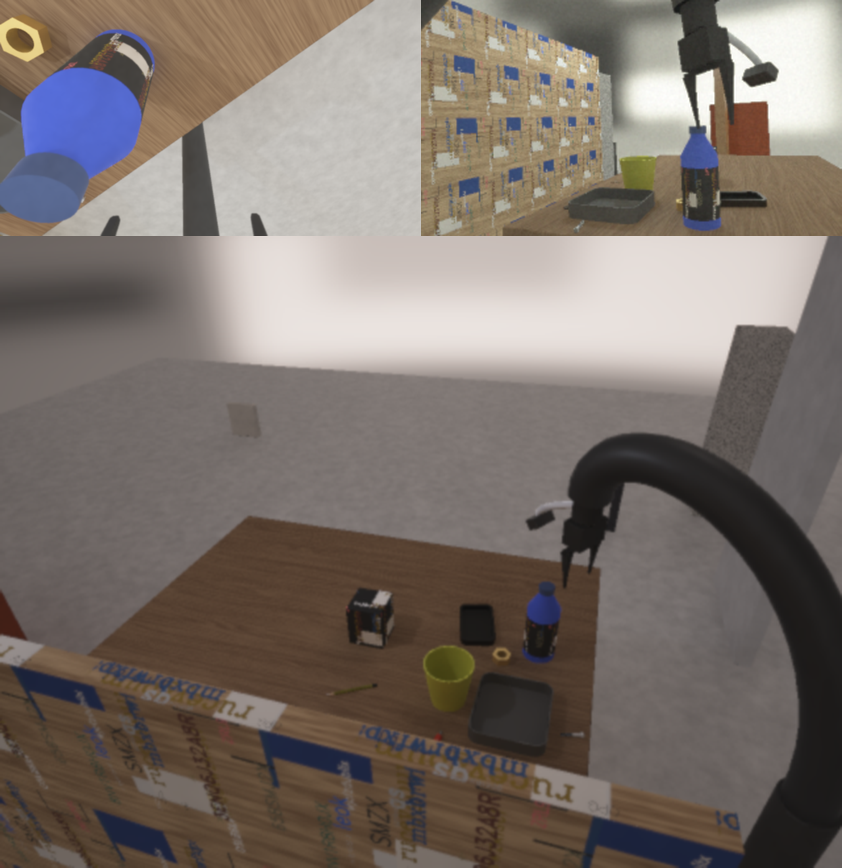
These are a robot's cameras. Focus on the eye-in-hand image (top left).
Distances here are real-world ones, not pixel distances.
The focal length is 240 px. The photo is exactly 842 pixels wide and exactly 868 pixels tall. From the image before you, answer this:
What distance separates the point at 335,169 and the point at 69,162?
1.552 meters

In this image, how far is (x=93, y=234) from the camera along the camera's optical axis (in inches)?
58.57

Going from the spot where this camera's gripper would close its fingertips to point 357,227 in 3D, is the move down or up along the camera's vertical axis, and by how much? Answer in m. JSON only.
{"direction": "down", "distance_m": 0.782}

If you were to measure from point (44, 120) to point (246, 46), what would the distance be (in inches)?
7.47

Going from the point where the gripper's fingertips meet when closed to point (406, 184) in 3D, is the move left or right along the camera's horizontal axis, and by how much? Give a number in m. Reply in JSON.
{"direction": "right", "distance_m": 1.311}

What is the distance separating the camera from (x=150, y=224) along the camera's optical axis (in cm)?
149.3

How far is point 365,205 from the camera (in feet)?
5.399

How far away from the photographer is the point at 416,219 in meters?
1.819

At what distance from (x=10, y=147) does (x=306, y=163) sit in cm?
134.0

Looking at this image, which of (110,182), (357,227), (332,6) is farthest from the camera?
(357,227)

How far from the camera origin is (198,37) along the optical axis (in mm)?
232

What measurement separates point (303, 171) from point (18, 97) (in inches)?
55.01

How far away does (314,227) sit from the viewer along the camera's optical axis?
5.663 ft

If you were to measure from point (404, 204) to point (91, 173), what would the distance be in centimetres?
221.6

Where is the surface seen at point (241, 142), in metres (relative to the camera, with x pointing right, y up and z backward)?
(0.160, -0.126, -1.208)

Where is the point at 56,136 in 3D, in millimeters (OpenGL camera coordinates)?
(-70, -8, -108)

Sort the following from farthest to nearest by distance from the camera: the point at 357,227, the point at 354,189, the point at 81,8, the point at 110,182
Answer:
the point at 357,227 → the point at 354,189 → the point at 110,182 → the point at 81,8

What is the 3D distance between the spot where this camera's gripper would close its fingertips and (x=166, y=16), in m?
0.179

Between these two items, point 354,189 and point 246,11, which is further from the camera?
point 354,189

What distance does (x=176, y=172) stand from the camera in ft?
4.169

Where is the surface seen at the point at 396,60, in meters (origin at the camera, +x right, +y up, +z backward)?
(0.829, 0.256, -1.049)

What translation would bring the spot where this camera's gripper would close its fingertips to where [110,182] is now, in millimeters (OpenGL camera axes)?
(-125, -40, -210)

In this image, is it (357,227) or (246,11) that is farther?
(357,227)

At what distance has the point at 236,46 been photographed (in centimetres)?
24.1

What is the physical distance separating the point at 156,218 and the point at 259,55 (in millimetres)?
1455

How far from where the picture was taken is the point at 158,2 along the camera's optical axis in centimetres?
21.2
